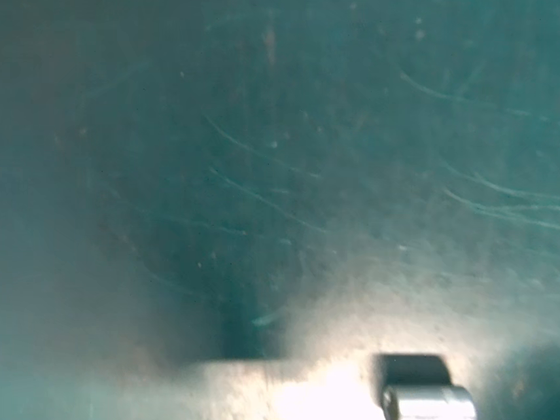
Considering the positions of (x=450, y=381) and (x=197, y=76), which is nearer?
(x=197, y=76)

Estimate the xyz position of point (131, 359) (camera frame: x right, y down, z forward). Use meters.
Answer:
(-0.038, 0.036, 0.110)

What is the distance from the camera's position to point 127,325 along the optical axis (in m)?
0.108

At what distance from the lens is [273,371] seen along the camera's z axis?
4.44 inches

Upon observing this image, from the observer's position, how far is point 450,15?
97mm

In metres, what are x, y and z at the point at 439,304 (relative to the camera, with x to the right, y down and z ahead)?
(0.040, 0.022, 0.112)

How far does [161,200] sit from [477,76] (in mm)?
75

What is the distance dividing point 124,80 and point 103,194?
25mm

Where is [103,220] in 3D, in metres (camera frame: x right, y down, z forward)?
(-0.042, 0.003, 0.101)

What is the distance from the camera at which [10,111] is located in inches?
3.73

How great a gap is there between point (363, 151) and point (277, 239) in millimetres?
28

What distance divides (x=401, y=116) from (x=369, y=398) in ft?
0.224

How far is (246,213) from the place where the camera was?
103 mm

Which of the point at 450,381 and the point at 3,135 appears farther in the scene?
the point at 450,381

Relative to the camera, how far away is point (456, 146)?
103mm

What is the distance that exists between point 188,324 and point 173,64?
58 mm

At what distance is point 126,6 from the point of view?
92 mm

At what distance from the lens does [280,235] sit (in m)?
0.105

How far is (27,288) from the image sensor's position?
0.341 feet
